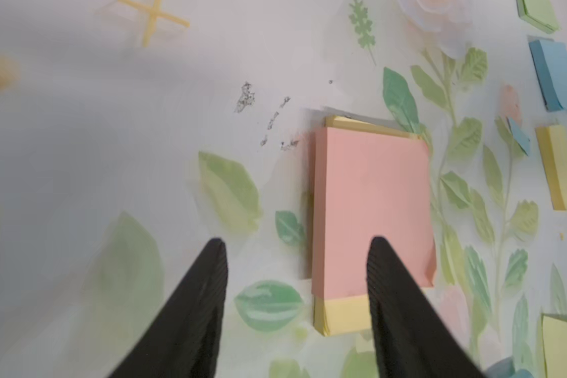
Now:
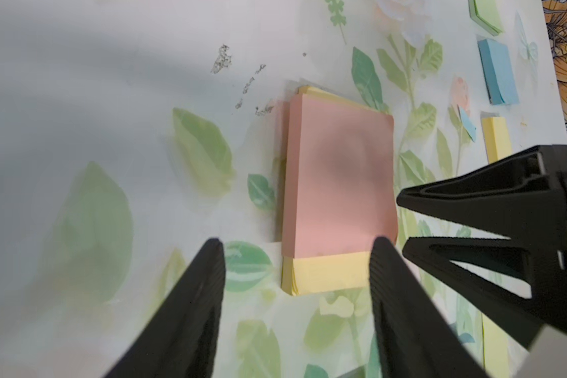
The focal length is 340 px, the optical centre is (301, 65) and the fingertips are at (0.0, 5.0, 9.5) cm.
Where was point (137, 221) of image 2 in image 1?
[167, 266]
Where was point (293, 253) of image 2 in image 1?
[323, 289]
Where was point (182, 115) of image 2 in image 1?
[207, 158]
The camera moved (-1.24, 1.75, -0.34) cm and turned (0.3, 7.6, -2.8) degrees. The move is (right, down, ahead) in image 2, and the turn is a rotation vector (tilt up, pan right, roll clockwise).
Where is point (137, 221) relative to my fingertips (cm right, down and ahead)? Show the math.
Match in image 1: (167, 266)
Lens distortion: small, but non-square pixels can throw off triangulation
Depth by eye ≈ 13.7 cm
Right of the camera ≈ -6.6 cm
Down from the camera ≈ 5.9 cm
From the fingertips = (right, down, depth) − fingertips = (-6.6, 5.9, 13.7) − (0.0, 5.0, 9.5) = (-6.6, 0.9, 4.2) cm
Would closing now pinch that exact spot? no
